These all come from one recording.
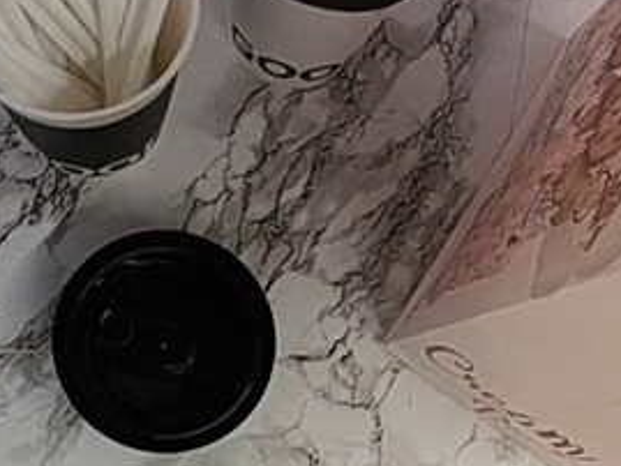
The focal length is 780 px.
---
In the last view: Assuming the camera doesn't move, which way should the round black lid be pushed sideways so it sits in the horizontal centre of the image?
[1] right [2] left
1
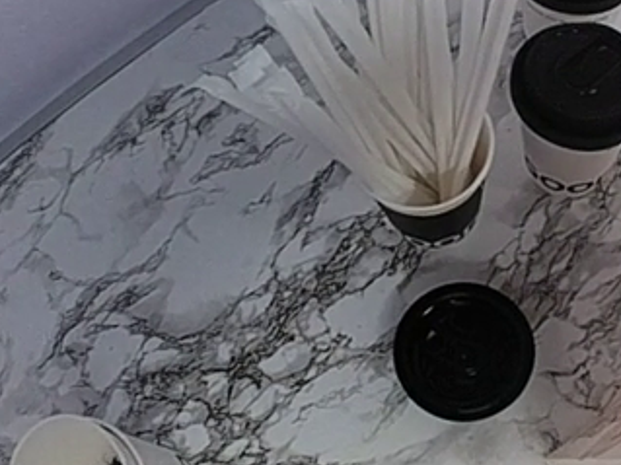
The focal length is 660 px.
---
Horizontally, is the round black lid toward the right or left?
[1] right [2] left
1
